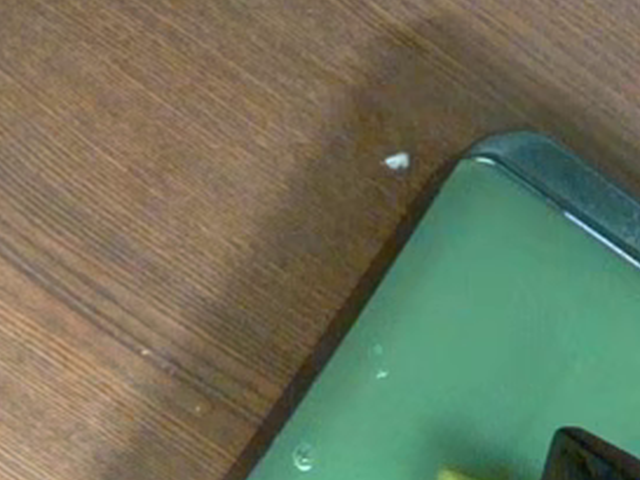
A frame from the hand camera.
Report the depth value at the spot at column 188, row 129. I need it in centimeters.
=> About 30.1 cm.
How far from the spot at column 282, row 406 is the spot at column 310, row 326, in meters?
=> Around 0.034 m.
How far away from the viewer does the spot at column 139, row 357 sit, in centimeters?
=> I'd estimate 30.0 cm.
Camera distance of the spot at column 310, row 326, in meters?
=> I'd estimate 0.315 m.
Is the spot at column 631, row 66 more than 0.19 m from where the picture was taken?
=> Yes.
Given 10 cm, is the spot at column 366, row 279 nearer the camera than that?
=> No.
